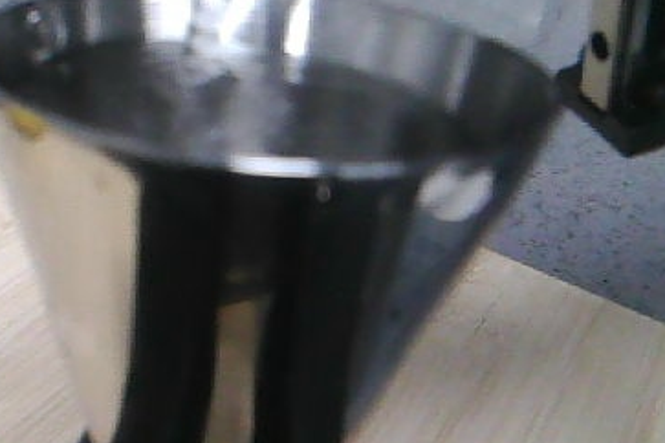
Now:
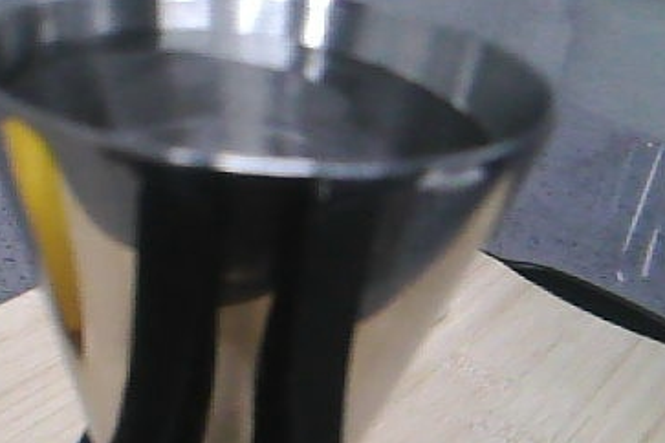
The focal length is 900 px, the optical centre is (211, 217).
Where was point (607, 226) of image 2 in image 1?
hidden
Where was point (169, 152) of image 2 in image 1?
moved
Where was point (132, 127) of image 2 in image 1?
moved
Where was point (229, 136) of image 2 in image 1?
moved
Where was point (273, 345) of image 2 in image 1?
on the gripper
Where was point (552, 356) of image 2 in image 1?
hidden
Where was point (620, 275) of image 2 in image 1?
hidden
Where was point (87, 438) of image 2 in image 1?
on the gripper
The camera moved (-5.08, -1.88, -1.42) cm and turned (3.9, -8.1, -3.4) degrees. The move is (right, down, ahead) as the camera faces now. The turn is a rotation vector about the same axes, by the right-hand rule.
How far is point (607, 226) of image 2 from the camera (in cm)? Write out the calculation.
Same point in image 1: hidden, so can't triangulate
Depth by eye ≈ 43.0 cm
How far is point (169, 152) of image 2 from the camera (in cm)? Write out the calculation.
Same point in image 1: it moved, so can't triangulate
Depth by eye ≈ 5.6 cm
